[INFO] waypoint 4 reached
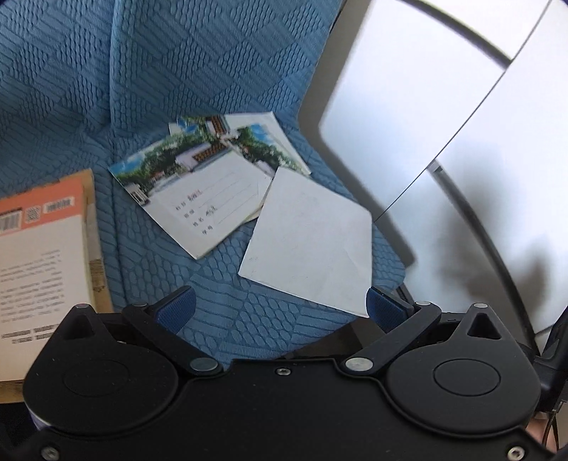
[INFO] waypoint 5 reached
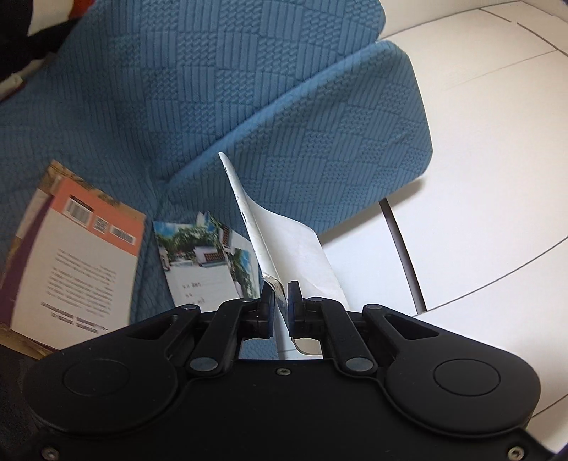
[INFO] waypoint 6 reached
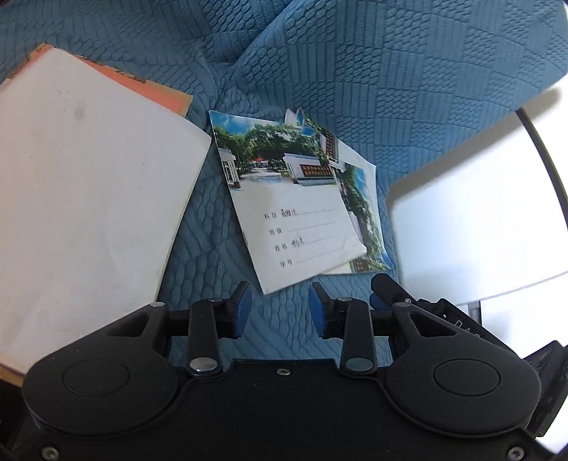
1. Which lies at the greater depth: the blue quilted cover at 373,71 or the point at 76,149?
the blue quilted cover at 373,71
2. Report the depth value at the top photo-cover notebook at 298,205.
~28.4 cm
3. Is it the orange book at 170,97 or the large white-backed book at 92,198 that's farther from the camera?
the orange book
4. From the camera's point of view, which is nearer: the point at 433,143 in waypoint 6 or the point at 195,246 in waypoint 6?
the point at 195,246 in waypoint 6
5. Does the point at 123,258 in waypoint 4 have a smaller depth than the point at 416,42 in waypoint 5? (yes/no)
yes
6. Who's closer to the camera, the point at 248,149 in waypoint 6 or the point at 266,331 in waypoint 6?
the point at 266,331 in waypoint 6
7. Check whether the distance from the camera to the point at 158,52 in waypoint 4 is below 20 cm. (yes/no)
no
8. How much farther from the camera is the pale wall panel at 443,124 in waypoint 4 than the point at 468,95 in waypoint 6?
9.2 cm
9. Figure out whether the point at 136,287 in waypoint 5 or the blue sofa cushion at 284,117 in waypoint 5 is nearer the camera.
the point at 136,287 in waypoint 5
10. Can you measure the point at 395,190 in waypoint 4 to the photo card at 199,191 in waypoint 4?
~35.7 cm
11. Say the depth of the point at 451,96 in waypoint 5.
~73.9 cm
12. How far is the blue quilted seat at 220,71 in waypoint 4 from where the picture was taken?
~37.0 cm
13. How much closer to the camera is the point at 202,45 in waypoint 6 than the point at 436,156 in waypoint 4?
12.8 cm
